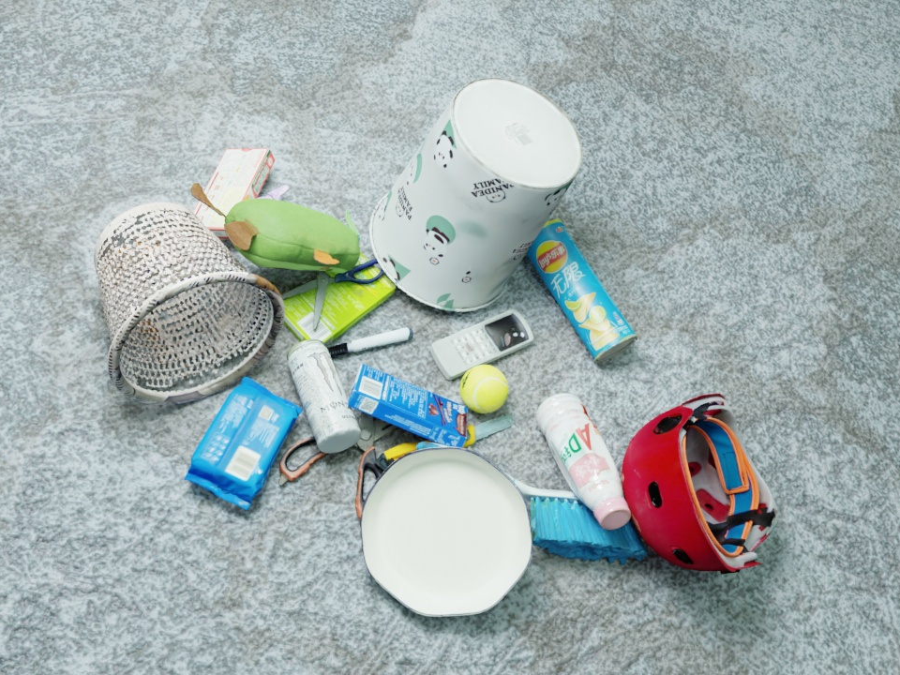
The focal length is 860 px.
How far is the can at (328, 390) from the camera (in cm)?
111.8
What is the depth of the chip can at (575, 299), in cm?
125.4
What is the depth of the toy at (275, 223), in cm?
112.5
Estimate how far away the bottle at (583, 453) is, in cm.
110.0
